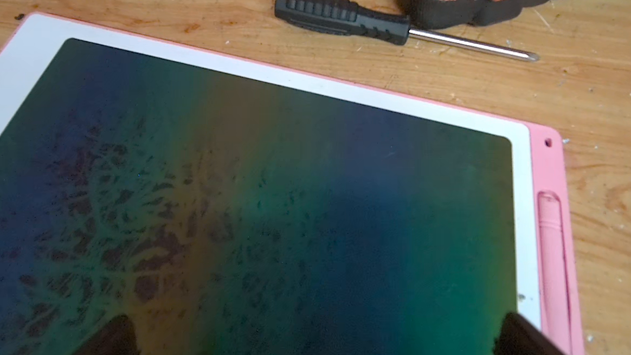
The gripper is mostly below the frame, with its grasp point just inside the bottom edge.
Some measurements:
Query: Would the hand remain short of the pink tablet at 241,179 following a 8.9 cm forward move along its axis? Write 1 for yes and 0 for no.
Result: 0
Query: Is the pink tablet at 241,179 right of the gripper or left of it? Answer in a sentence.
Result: For alignment with the pink tablet at 241,179, the direction of travel is left.
